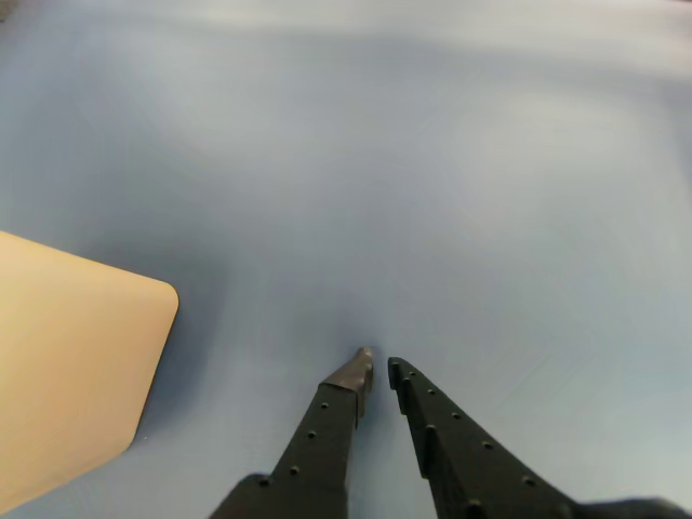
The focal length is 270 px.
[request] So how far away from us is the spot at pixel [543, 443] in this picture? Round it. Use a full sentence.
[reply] The estimated depth of the spot at pixel [543, 443] from the camera is 0.12 meters.
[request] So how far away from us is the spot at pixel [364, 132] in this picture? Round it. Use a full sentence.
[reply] The estimated depth of the spot at pixel [364, 132] from the camera is 0.14 meters.
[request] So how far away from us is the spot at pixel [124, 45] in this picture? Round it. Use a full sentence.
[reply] The estimated depth of the spot at pixel [124, 45] from the camera is 0.15 meters.
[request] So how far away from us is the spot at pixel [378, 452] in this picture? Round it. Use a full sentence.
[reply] The estimated depth of the spot at pixel [378, 452] from the camera is 0.12 meters.
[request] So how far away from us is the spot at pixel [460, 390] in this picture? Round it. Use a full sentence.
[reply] The estimated depth of the spot at pixel [460, 390] from the camera is 0.12 meters.
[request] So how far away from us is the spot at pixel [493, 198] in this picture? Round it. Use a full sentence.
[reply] The estimated depth of the spot at pixel [493, 198] from the camera is 0.13 meters.
